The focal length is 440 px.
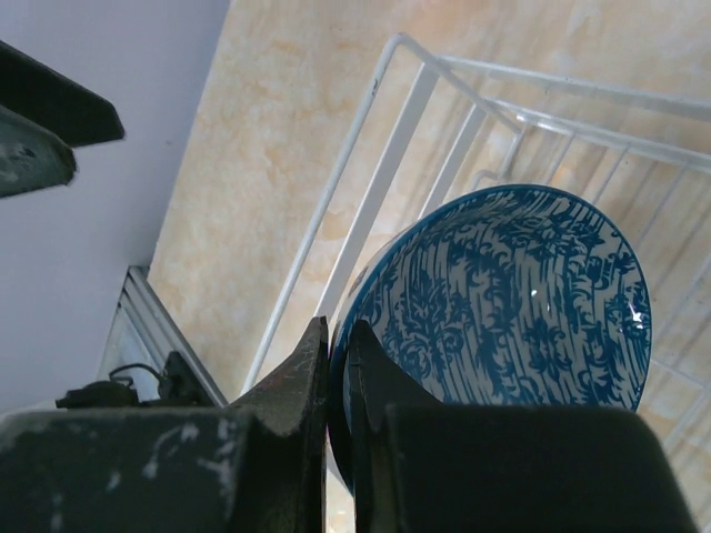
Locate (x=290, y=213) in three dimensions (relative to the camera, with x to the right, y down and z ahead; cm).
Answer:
(-6.5, -5.7, 43.9)

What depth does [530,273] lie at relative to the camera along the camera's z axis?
18.1 centimetres

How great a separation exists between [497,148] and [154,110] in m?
0.52

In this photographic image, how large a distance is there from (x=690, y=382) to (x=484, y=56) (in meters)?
0.24

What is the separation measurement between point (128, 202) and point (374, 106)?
0.46 meters

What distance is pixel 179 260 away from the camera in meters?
0.60

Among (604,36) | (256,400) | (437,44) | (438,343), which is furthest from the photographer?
(437,44)

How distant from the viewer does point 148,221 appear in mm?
691

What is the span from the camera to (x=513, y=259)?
0.18m

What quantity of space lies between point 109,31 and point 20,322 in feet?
1.43

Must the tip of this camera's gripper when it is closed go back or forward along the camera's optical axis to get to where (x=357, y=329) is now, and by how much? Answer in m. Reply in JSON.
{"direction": "back", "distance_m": 0.019}

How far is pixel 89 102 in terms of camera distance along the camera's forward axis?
14.4 cm

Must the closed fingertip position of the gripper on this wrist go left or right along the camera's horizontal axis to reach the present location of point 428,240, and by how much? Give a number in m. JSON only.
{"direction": "right", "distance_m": 0.030}

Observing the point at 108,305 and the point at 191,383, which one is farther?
the point at 108,305

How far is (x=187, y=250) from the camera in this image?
1.915 ft

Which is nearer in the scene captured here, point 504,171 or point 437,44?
point 504,171

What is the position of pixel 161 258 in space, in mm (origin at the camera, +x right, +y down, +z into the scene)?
(-284, -17, 635)

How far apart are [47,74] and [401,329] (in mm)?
147

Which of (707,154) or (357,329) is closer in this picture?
(357,329)

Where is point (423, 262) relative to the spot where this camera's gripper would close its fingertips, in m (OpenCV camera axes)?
(0.029, -0.023, 0.013)

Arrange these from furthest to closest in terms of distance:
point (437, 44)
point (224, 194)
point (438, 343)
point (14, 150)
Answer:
point (224, 194) > point (437, 44) > point (438, 343) > point (14, 150)

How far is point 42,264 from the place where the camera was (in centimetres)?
62.5

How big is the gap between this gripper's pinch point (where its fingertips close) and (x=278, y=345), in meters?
0.30

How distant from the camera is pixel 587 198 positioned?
255 mm

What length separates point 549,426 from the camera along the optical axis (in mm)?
34

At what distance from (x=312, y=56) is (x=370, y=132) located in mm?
126

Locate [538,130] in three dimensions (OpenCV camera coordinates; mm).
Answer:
(117, -89, 277)
